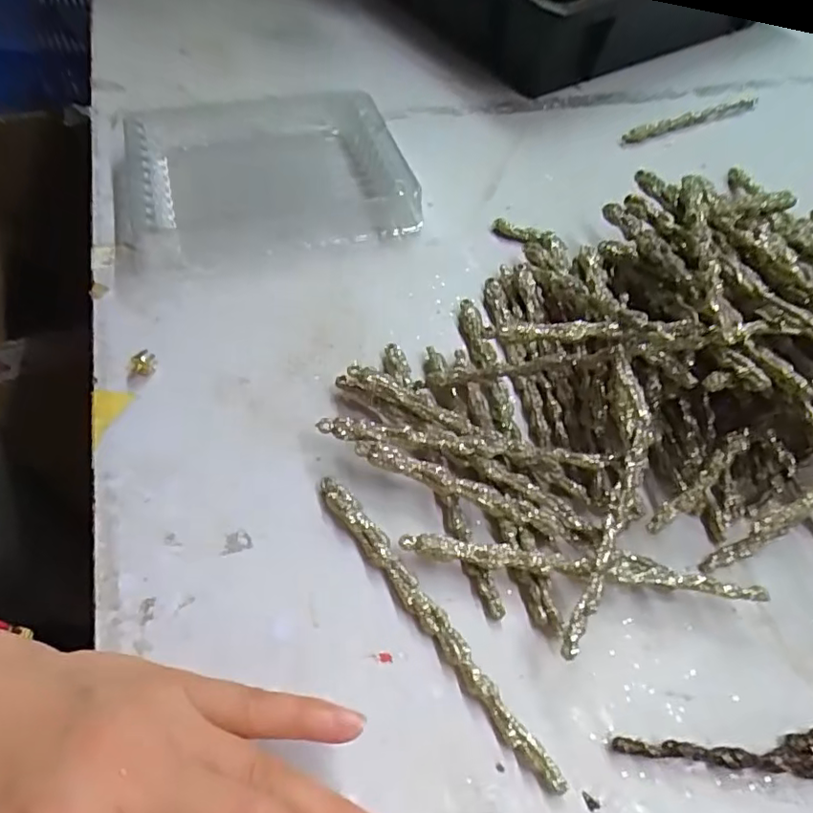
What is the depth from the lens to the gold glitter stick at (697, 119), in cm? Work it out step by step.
Edge pixels: (621, 139), (757, 99)
Actual size across the line of sight ≈ 12.3 cm
Size in the image = √((757 − 621)² + (139 − 99)²) = 142 px
Focal length ≈ 580 px
Distance = focal length × actual size ÷ size in the image = 580 × 12.3 ÷ 142 = 50.2 cm
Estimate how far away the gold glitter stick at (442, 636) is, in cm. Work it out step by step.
Edge pixels: (322, 479), (562, 794)
Actual size across the line of sight ≈ 16.8 cm
Size in the image = √((562 − 322)² + (794 − 479)²) = 396 px
Distance = focal length × actual size ÷ size in the image = 580 × 16.8 ÷ 396 = 24.6 cm
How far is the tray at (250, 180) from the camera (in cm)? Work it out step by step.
Edge pixels: (114, 215), (419, 182)
Actual size across the line of sight ≈ 22.2 cm
Size in the image = √((419 − 114)² + (215 − 182)²) = 307 px
Distance = focal length × actual size ÷ size in the image = 580 × 22.2 ÷ 307 = 41.9 cm
